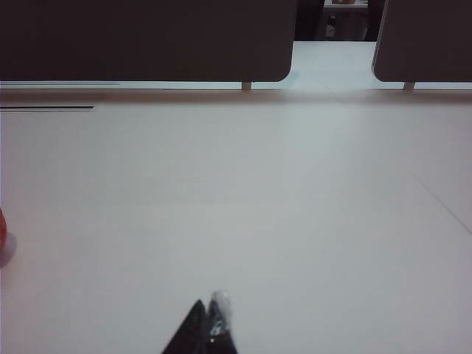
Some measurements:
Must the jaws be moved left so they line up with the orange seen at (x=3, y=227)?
yep
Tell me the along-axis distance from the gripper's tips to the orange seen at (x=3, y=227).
That'd be 18.1 centimetres.
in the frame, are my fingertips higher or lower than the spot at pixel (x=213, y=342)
The fingertips are higher in the frame.
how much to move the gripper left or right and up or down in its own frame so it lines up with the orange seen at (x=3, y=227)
You'd move 22.1 centimetres to the left and 12.8 centimetres down.
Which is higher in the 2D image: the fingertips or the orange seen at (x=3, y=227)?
In the 2D image, the orange seen at (x=3, y=227) appears higher than the fingertips.
